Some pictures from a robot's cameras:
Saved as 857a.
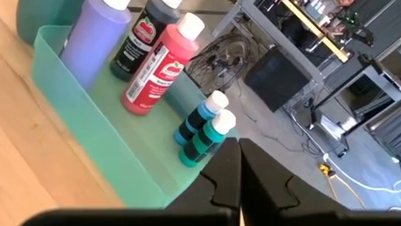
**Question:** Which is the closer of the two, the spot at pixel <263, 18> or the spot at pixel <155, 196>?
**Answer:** The spot at pixel <155, 196>

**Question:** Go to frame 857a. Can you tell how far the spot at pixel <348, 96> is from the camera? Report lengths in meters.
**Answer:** 3.90 metres

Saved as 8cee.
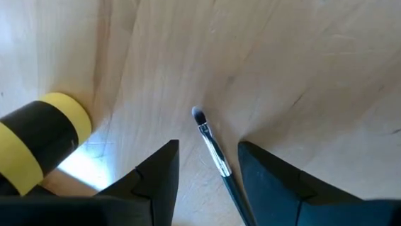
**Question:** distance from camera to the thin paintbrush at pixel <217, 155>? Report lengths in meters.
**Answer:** 0.11 metres

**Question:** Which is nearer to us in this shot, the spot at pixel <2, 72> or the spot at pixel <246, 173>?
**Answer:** The spot at pixel <246, 173>

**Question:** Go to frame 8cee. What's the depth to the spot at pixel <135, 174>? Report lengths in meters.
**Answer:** 0.07 metres

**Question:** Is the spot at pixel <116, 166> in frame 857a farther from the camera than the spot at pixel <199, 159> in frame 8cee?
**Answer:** Yes

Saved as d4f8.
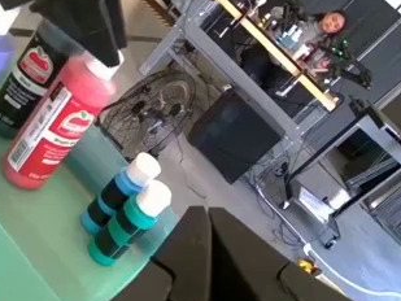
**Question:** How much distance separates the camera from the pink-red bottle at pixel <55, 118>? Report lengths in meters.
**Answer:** 0.37 metres

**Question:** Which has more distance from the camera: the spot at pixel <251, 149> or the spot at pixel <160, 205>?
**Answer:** The spot at pixel <251, 149>

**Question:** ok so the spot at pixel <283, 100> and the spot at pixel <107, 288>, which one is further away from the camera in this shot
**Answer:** The spot at pixel <283, 100>

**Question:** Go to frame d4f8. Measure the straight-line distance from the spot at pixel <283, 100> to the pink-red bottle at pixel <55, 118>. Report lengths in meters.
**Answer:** 2.97 metres

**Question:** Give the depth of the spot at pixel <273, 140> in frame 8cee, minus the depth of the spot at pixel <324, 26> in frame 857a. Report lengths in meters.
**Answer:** -2.96 metres

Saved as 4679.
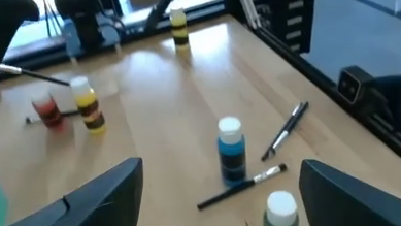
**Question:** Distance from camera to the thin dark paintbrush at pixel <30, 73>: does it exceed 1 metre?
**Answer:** No

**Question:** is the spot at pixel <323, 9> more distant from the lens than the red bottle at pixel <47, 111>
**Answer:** Yes

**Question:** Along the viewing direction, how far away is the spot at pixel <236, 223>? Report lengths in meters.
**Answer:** 0.41 metres

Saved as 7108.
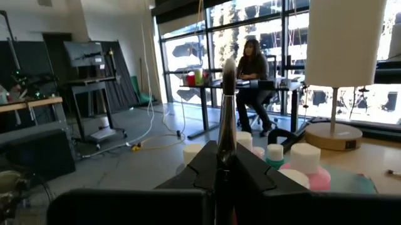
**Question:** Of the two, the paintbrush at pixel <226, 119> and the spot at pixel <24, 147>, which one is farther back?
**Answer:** The spot at pixel <24, 147>

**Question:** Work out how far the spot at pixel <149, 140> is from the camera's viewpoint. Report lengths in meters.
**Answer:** 3.03 metres

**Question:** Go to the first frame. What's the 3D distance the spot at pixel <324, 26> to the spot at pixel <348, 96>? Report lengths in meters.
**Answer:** 1.31 metres

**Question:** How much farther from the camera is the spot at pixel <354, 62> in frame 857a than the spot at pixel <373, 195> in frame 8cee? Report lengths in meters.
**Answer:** 3.09 metres

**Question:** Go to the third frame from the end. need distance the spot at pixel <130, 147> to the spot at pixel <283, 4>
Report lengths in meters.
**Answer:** 2.16 metres

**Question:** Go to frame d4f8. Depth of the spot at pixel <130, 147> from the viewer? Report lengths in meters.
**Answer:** 1.91 metres

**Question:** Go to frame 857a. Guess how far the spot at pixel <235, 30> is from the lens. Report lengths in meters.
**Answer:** 3.21 metres

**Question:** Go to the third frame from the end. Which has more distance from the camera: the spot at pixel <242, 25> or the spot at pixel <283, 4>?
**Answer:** The spot at pixel <283, 4>

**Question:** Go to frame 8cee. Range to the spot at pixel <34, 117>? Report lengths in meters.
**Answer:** 0.10 metres

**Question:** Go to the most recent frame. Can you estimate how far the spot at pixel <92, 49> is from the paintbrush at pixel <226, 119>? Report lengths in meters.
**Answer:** 3.25 metres

